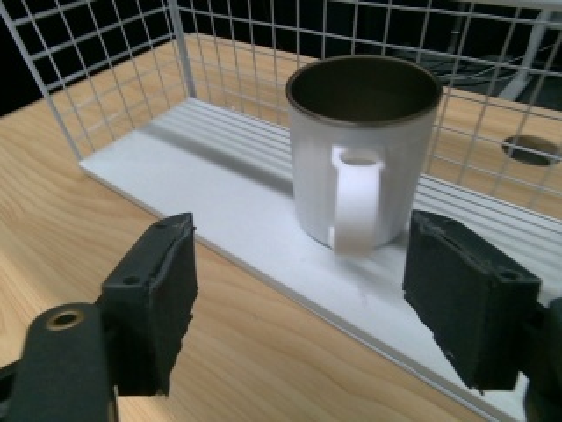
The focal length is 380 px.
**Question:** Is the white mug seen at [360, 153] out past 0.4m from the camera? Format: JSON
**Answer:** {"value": false}

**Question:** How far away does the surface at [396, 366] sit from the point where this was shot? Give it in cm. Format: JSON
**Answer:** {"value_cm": 22.0}

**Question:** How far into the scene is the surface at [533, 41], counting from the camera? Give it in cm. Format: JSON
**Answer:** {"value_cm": 162.8}

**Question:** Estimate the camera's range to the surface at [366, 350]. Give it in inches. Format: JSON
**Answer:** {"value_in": 9.0}

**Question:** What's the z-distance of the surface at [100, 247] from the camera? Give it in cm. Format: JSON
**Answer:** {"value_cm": 30.1}

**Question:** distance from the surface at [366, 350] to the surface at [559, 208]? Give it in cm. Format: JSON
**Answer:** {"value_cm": 19.9}

